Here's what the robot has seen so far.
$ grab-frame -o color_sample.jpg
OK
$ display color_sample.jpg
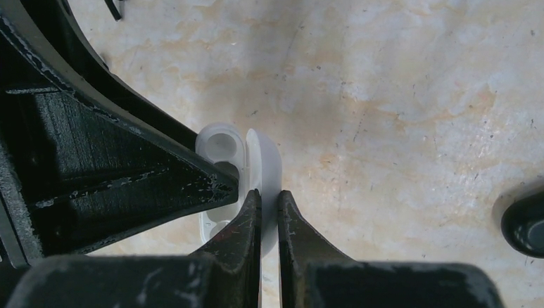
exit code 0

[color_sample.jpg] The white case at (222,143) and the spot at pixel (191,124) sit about 147 mm from each other.
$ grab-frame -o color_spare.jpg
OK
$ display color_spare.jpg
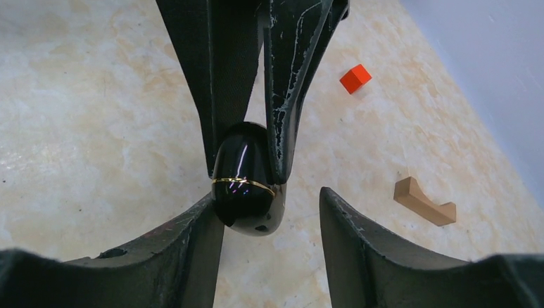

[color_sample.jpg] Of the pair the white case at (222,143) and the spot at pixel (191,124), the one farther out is the spot at pixel (191,124).
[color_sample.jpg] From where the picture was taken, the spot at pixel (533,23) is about 176 mm away.
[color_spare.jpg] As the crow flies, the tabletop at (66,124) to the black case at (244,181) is 208 mm.
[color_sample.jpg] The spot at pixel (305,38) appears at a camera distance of 227 mm.
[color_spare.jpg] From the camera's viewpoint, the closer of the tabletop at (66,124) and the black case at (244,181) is the black case.
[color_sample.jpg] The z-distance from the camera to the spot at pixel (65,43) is 136 mm.
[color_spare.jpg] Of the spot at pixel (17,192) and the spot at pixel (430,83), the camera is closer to the spot at pixel (17,192).
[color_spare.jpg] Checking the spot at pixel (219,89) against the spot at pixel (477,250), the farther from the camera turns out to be the spot at pixel (477,250).
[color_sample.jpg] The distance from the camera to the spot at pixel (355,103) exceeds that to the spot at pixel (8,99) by 126 mm.
